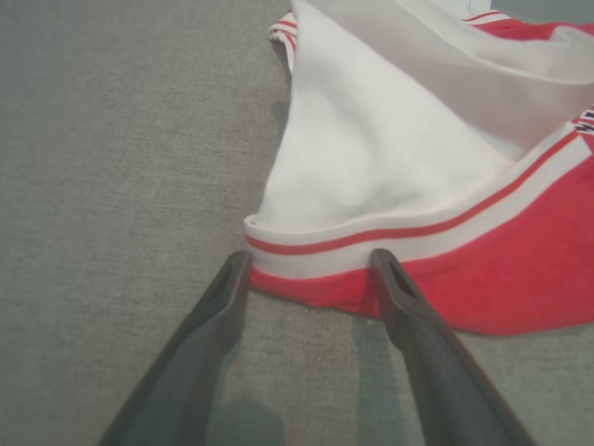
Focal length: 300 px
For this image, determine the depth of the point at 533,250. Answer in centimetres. About 11.1 cm from the camera.
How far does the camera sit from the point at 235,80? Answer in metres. That's 0.170 m.
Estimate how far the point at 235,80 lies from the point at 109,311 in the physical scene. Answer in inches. Roughly 5.1 in.
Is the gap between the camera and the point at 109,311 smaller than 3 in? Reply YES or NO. NO
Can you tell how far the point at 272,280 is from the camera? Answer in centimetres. Maybe 10.7 cm.
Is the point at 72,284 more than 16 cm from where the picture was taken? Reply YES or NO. NO
